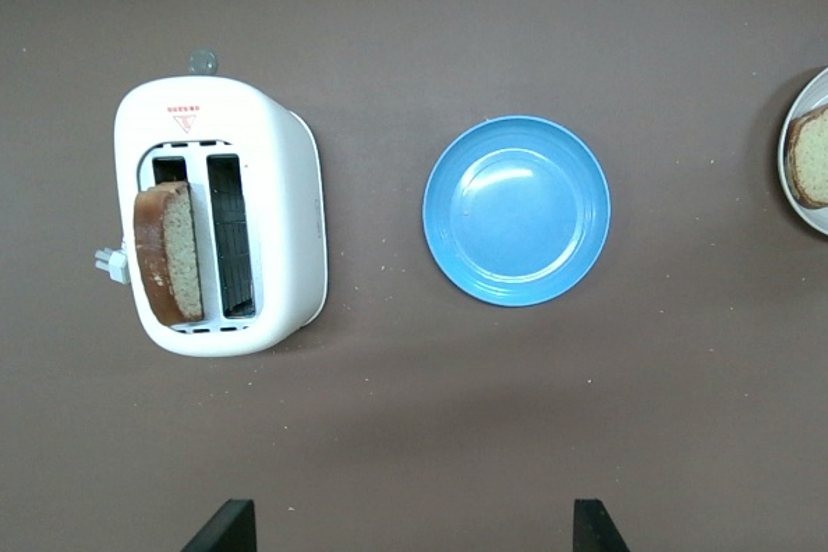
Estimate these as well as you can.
Operator: Looking at this photo, what's the depth of the toaster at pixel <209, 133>?
Robot: approx. 41.2 centimetres
Operator: What's the lateral misalignment of the slice at pixel <162, 209> relative to the jaws?
Robot: 19.0 centimetres to the left
Operator: From the wrist camera's point of view, how high or low is the toaster relative to the gripper's aim?
Robot: 17.3 centimetres up
Operator: Which way is the toaster, left or right of the gripper jaws?
Robot: left
Operator: How far forward until the jaws are level with the slice at pixel <162, 209>?
Robot: approx. 21.8 centimetres
